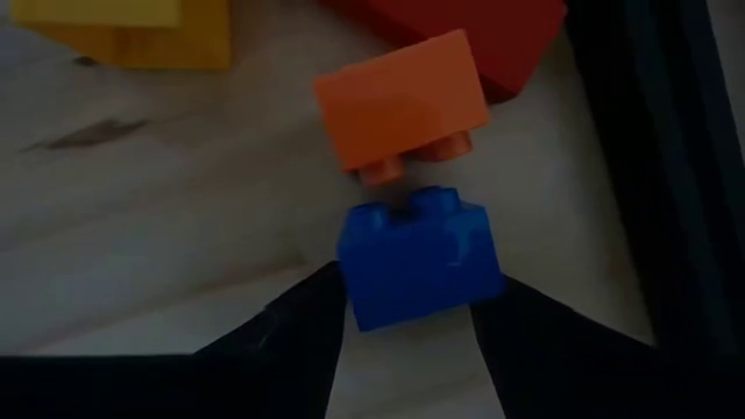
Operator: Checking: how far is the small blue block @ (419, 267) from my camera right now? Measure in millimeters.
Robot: Close to 80mm.
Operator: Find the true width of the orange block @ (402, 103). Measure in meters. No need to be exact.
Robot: Looks like 0.02m.
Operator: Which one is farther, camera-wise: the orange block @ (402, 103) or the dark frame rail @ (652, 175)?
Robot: Looks like the dark frame rail.
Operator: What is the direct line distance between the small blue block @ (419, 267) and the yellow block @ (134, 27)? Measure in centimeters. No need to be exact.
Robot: About 7cm, straight-line.
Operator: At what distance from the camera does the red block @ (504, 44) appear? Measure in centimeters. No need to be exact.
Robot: Depth: 9cm.
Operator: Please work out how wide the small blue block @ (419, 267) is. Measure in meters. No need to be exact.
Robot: About 0.03m.
